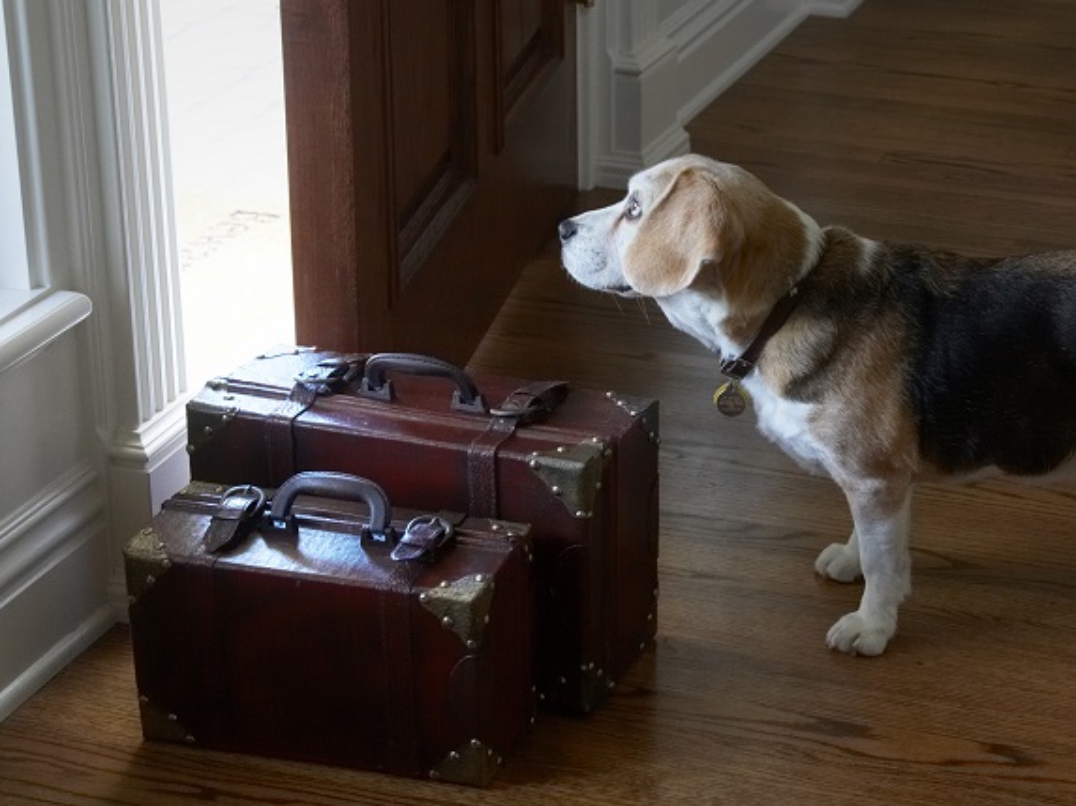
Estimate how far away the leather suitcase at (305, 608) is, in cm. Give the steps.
Opposite edges: (128, 626), (534, 626)
Actual span ≈ 33.2 cm
Apparent span = 534 - 128 = 406 px
Focal length ≈ 3090 px
Depth = focal length · actual span / apparent span = 3090 · 33.2 / 406 = 252.7 cm
